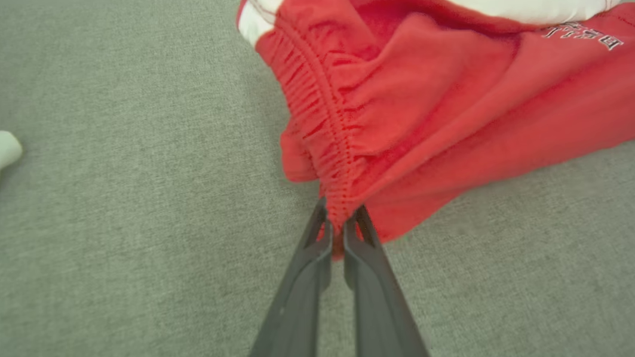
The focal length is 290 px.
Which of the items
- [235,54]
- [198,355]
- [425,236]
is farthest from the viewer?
[235,54]

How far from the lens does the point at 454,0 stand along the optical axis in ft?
0.463

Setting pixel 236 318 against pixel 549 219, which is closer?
pixel 236 318

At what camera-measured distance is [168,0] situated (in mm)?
203

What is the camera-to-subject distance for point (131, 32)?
0.185 metres

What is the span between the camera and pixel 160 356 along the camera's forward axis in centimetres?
11.0

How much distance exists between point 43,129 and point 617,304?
29.8 centimetres

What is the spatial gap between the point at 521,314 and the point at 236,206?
13.5cm

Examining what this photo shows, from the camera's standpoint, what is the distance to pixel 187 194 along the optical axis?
13.5 centimetres

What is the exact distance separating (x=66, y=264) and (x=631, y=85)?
0.959ft

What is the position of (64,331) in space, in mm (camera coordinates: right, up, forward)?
(-97, -58, 112)

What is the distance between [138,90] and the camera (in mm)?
161

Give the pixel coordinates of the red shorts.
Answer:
(460, 105)

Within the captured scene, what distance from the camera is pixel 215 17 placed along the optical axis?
0.630 ft

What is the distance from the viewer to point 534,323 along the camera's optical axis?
0.396 feet

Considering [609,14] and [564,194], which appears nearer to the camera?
[564,194]

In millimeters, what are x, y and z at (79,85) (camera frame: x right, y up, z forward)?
(-132, 52, 163)

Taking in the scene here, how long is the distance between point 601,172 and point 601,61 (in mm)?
66
